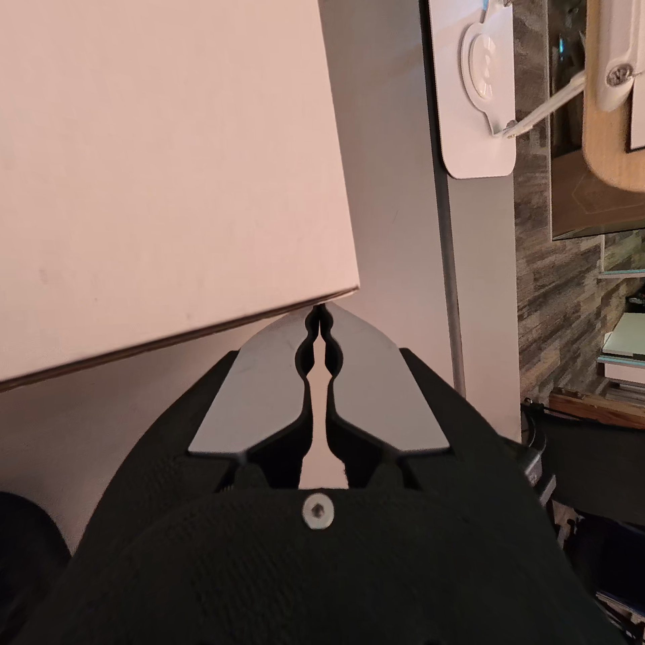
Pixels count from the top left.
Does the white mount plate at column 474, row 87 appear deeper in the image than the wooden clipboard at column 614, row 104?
Yes.

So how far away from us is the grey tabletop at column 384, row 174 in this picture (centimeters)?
26 cm.

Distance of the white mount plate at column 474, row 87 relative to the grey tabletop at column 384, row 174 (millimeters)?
174 mm.

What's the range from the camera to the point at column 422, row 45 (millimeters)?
270 mm.

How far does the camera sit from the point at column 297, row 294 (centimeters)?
11 cm.

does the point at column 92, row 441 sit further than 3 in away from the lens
Yes.

